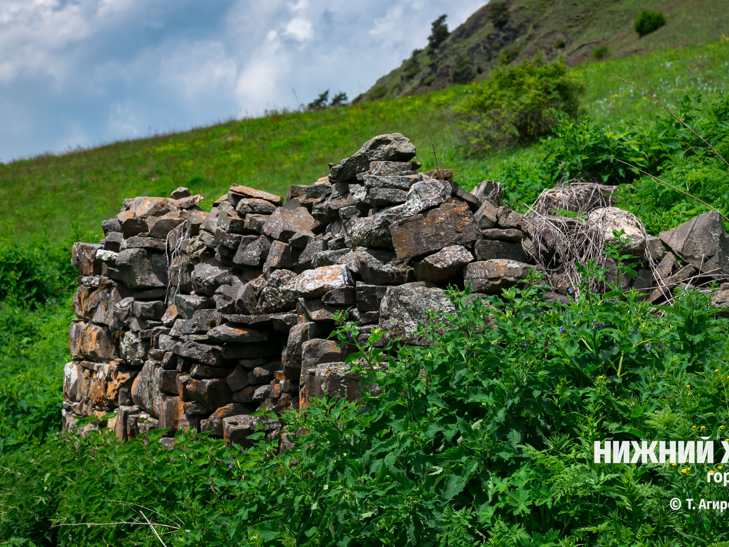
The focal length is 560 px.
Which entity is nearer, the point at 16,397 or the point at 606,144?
the point at 606,144

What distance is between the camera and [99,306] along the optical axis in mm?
8022

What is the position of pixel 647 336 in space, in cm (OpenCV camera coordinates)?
(157, 35, 302)

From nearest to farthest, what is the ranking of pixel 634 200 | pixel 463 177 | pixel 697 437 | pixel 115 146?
pixel 697 437
pixel 634 200
pixel 463 177
pixel 115 146

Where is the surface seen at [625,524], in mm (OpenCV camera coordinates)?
(1123, 1076, 2354)

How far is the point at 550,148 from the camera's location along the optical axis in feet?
22.6

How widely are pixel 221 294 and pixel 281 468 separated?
2.94m

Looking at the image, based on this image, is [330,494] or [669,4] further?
[669,4]

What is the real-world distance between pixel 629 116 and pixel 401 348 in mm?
8770

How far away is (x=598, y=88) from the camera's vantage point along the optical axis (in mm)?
14623

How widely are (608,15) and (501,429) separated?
6258 cm

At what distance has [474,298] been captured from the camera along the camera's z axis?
361 cm

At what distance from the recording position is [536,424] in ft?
9.29

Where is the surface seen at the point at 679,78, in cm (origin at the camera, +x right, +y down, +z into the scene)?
(740, -459, 1279)

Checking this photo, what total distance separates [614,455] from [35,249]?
15.4 metres

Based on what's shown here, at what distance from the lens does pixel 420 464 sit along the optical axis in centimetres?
274

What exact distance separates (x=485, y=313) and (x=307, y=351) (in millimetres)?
1818

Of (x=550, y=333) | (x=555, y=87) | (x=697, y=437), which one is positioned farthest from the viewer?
(x=555, y=87)

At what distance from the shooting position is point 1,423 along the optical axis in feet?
27.9

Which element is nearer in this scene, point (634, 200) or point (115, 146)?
point (634, 200)

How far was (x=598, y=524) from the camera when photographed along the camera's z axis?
95.0 inches

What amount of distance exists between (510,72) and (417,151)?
266cm

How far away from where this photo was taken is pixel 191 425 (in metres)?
5.91
